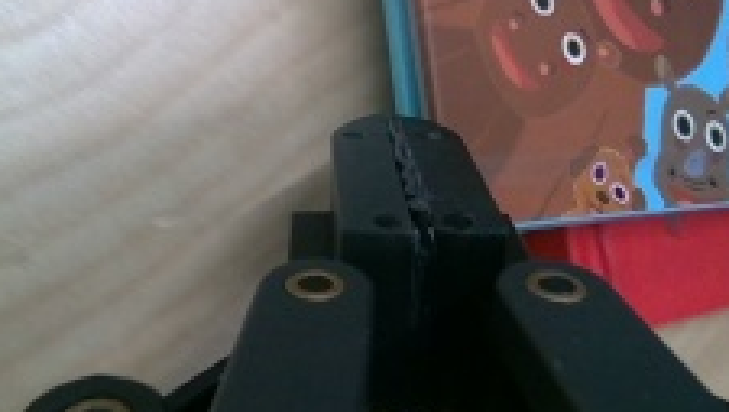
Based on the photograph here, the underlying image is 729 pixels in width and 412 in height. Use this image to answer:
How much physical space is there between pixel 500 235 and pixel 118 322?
0.053 metres

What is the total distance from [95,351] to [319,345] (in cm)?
4.3

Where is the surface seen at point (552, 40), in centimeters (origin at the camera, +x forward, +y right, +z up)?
(12.6, 3.3, 3.0)

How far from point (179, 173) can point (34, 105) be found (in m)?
0.022

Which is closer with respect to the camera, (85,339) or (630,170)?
(85,339)

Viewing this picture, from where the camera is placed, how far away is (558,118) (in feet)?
0.407

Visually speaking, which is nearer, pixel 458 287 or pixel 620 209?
pixel 458 287

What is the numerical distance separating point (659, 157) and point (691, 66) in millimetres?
25

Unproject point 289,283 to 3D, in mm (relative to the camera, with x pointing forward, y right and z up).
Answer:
(75, -8, -8)

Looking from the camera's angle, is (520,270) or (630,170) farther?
(630,170)

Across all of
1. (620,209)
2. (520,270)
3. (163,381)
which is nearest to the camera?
(520,270)

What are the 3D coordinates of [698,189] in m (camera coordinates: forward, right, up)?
(0.152, 0.070, 0.004)

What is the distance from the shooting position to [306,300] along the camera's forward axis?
0.072 metres

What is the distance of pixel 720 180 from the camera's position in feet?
0.513

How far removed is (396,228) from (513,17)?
0.193 feet

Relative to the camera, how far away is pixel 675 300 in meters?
0.150

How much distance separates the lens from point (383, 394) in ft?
0.271

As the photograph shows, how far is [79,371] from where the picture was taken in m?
0.092

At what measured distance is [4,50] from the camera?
0.092 metres

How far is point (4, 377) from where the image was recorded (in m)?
0.088

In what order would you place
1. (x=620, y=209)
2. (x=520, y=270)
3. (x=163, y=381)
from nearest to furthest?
1. (x=520, y=270)
2. (x=163, y=381)
3. (x=620, y=209)

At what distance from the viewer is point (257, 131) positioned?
110 millimetres
